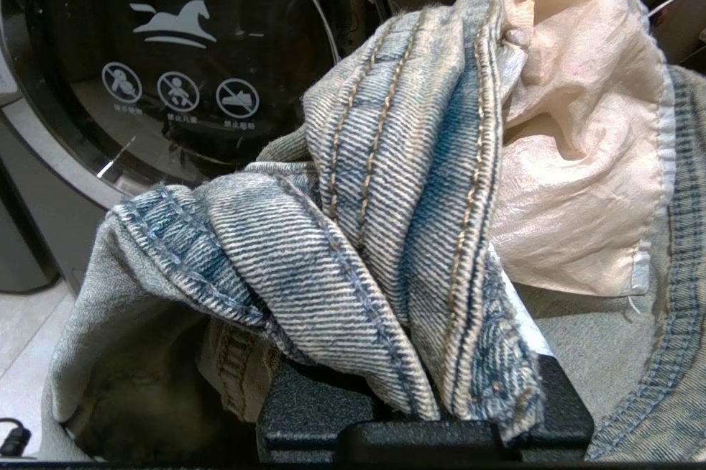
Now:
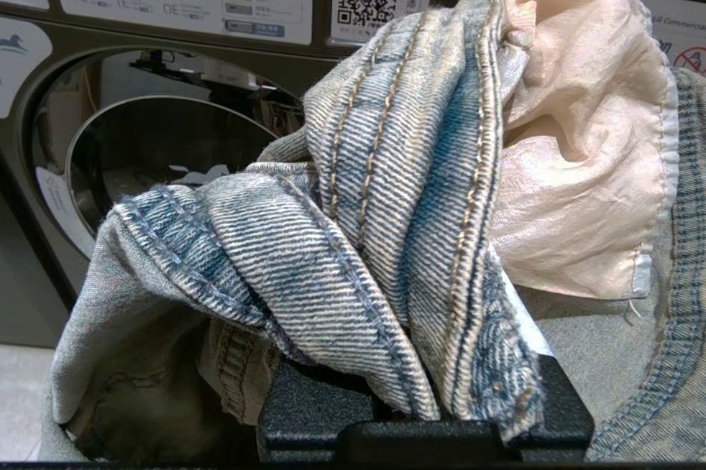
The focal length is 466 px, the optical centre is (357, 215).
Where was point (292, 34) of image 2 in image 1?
out of view
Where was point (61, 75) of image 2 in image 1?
out of view
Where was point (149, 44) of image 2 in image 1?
out of view
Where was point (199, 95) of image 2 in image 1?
out of view
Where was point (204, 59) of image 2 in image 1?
out of view
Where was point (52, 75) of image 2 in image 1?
out of view
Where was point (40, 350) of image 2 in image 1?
out of view
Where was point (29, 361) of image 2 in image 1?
out of view
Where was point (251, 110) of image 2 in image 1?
out of view
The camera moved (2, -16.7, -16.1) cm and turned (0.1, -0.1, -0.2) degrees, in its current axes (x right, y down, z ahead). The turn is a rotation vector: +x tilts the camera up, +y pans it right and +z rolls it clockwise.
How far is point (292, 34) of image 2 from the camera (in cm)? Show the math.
Match in image 1: out of view, so can't triangulate
Depth by eye: about 50.8 cm
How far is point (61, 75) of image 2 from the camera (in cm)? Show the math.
Match in image 1: out of view, so can't triangulate
Depth by eye: about 58.4 cm
